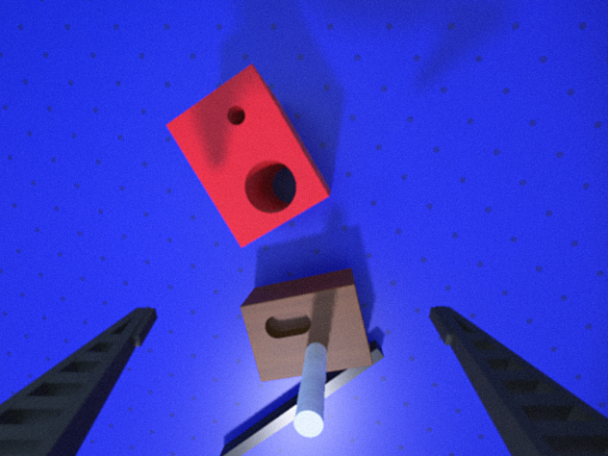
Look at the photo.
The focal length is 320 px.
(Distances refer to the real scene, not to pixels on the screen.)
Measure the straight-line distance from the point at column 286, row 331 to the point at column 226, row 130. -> 5.6 inches
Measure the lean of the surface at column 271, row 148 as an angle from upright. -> 90°
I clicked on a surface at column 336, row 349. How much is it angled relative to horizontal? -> 0°
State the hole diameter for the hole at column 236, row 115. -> 0.4 inches
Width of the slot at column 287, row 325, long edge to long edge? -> 0.7 inches
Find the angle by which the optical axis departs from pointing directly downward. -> 10°
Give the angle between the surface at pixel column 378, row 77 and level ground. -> 0°
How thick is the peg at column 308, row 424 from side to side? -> 0.6 inches
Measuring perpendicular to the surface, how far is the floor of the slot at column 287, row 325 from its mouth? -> 0.4 inches
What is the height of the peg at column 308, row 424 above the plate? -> 2.6 inches
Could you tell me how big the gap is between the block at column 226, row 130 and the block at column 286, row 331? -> 1.8 inches
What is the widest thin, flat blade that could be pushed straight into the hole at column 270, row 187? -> 1.1 inches
